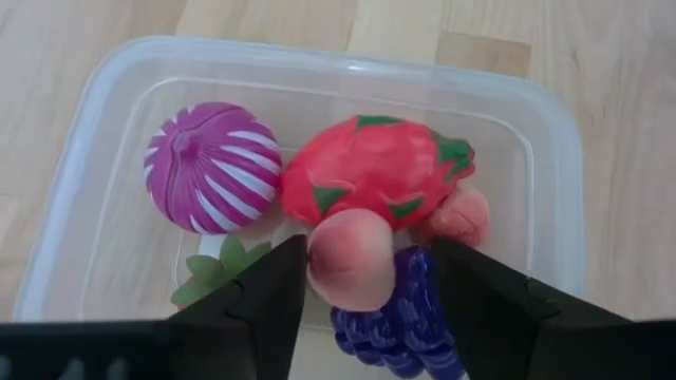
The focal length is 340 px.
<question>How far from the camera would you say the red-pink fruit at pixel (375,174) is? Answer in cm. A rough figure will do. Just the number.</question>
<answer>12</answer>
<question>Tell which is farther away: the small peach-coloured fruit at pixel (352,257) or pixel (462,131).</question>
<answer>pixel (462,131)</answer>
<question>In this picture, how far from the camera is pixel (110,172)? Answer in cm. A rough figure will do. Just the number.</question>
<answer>15</answer>
